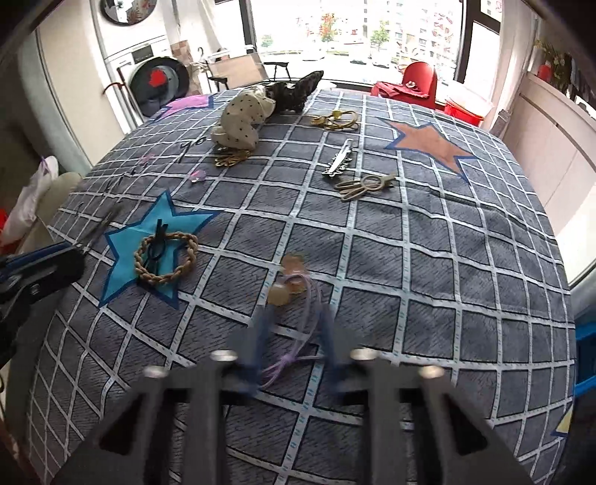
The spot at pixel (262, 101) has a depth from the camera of 8.2in.
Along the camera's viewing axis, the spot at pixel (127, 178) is 9.4in out.
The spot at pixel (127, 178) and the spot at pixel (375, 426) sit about 13.5in from each other.
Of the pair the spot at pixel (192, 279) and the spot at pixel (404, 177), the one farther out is the spot at pixel (404, 177).
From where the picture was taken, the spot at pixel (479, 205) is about 6.6in away.
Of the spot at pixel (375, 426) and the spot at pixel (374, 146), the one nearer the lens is the spot at pixel (375, 426).
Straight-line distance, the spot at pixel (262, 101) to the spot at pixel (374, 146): 5.2in.
